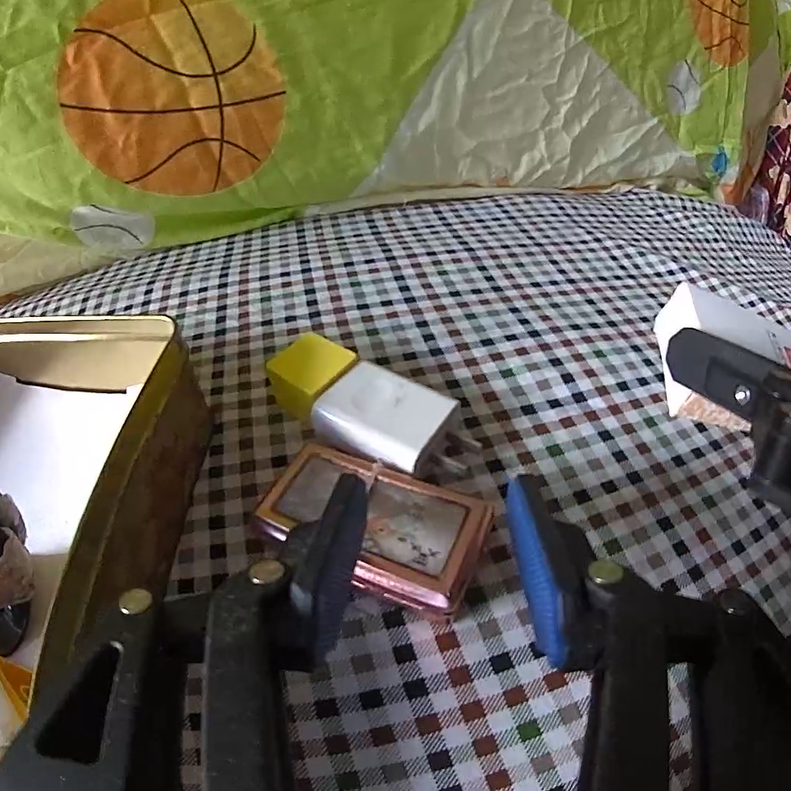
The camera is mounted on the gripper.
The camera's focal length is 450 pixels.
> distance from camera to the yellow cube at pixel <309, 370> (cm)?
17.7
> Find the depth of the white plug adapter at pixel <386, 420>. [cm]
16.3
> 8 centimeters wide hole, the yellow cube at pixel <309, 370> pass or not
Write 1 for yes and 0 for no.
1
> What is the depth value of the open gold tin at pixel <103, 387> (cm)?
17.5
